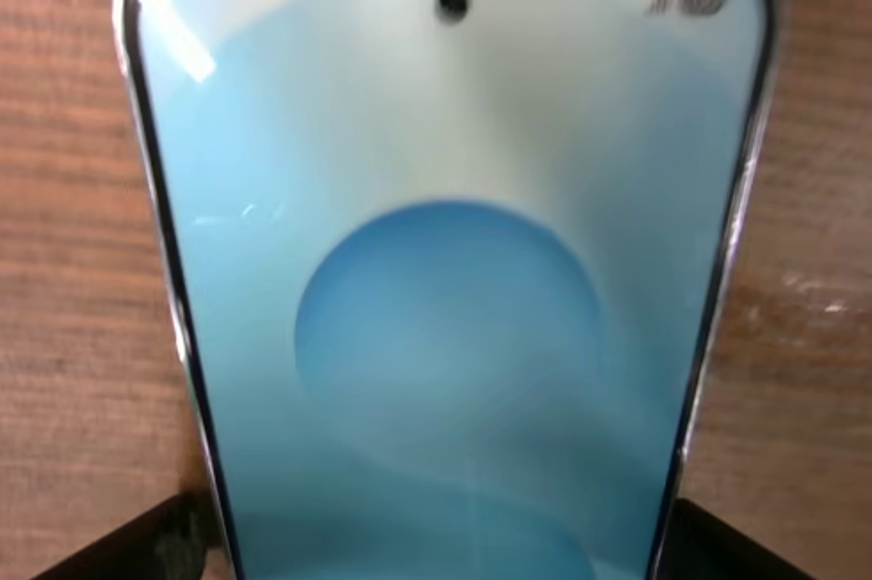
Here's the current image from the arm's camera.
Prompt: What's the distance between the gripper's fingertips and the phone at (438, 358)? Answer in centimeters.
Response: Something like 3.2 centimetres.

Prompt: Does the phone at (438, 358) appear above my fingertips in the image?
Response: Yes.

